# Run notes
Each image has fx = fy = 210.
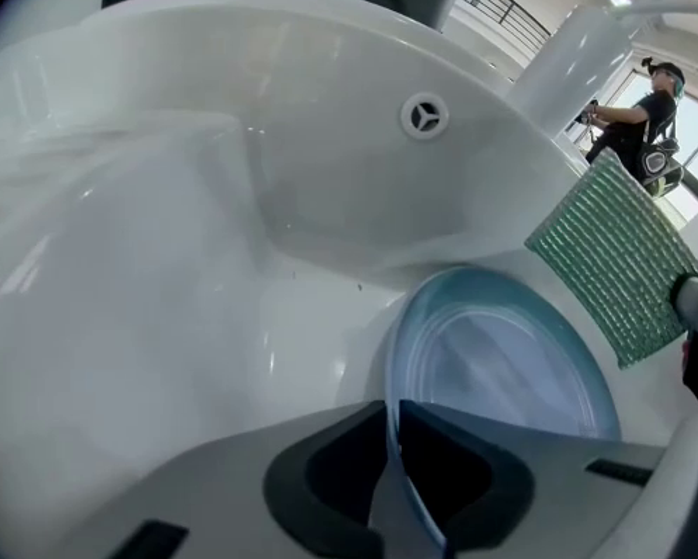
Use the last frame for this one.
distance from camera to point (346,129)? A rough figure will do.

Approximately 0.11 metres

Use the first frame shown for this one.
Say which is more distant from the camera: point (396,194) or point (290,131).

Point (396,194)

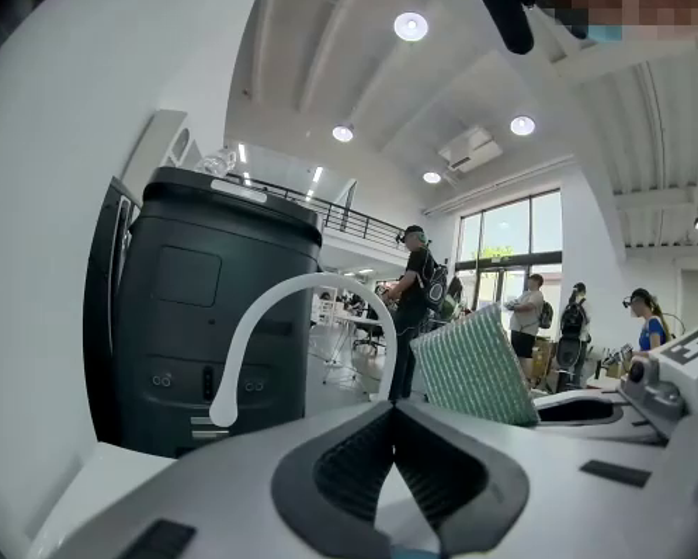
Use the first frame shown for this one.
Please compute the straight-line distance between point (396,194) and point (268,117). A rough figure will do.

Approximately 0.09 metres

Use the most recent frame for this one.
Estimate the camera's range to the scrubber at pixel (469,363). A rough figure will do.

Approximately 0.13 metres

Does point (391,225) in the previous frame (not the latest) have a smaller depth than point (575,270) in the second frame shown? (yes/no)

Yes

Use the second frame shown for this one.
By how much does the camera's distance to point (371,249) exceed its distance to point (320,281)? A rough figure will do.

Approximately 6.09 metres

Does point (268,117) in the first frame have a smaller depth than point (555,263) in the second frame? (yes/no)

Yes

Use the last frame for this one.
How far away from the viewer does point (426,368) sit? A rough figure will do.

Approximately 0.15 metres

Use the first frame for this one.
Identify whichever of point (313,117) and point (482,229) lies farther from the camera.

Point (482,229)

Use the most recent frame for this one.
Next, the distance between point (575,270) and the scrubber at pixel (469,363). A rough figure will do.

Approximately 4.67 metres

